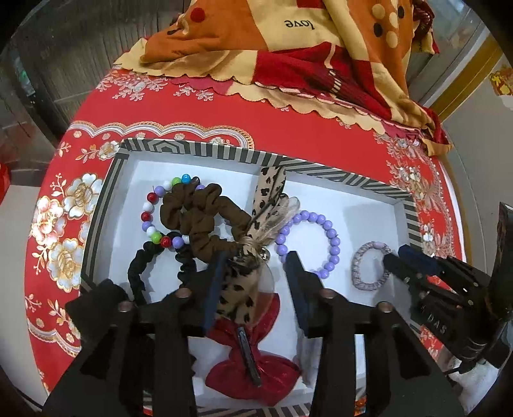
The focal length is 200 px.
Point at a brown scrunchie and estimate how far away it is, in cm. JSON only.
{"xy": [202, 204], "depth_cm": 14.7}
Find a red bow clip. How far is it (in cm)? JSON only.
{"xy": [228, 377], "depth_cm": 11.7}
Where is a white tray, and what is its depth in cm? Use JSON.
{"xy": [362, 215], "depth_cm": 20.5}
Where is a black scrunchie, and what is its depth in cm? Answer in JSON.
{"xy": [145, 255], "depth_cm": 13.8}
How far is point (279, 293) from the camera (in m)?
0.160
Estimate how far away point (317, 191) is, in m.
0.202
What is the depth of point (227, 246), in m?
0.141
